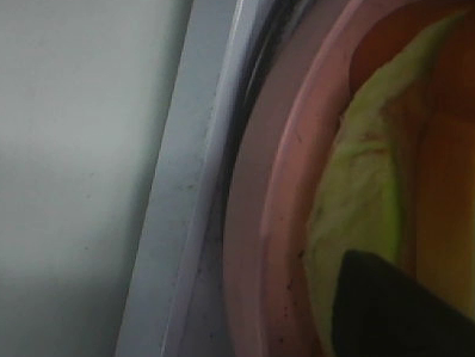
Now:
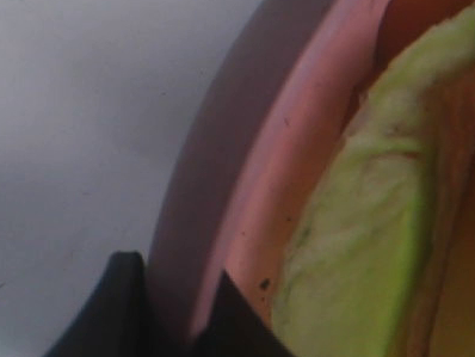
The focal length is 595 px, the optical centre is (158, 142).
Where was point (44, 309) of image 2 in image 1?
out of view
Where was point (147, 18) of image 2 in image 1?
out of view
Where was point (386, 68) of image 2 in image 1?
moved
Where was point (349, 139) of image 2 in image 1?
moved
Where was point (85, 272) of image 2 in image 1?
out of view
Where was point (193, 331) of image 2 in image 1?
on the gripper
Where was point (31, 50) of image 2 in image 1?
out of view
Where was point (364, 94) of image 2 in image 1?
moved
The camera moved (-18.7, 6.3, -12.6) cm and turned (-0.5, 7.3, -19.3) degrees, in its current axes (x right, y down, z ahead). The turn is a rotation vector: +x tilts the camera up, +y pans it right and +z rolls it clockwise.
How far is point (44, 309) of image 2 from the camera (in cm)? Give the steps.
Match in image 1: out of view, so can't triangulate
Depth: about 29.5 cm
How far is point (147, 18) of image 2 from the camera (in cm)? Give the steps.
Match in image 1: out of view, so can't triangulate
Depth: about 27.0 cm
